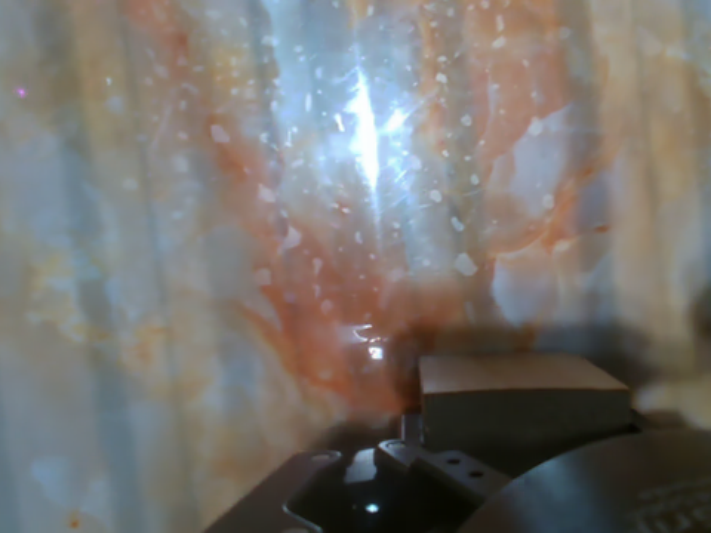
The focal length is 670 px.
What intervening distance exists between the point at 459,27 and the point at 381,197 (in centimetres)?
6.7

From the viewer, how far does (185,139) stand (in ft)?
0.805

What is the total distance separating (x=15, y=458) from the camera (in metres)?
0.254

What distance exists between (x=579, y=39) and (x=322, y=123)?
0.098m

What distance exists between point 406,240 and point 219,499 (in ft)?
0.385

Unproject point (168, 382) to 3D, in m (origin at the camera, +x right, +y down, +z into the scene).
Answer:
(-0.068, 0.042, 0.250)

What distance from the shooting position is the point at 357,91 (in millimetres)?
242

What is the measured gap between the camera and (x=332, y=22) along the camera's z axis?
241mm

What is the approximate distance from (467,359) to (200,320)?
3.96 inches

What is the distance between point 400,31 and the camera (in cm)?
24.0

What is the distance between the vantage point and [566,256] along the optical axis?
0.792 ft

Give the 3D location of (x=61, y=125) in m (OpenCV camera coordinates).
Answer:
(-0.104, -0.050, 0.247)

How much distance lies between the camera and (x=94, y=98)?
246 mm

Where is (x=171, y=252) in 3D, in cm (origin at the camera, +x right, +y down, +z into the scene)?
(-6.6, -0.5, 24.8)

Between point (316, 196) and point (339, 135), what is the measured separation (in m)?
0.024

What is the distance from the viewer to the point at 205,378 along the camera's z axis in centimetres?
24.9

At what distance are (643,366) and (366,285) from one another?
0.352ft

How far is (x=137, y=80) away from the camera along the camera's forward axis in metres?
0.245
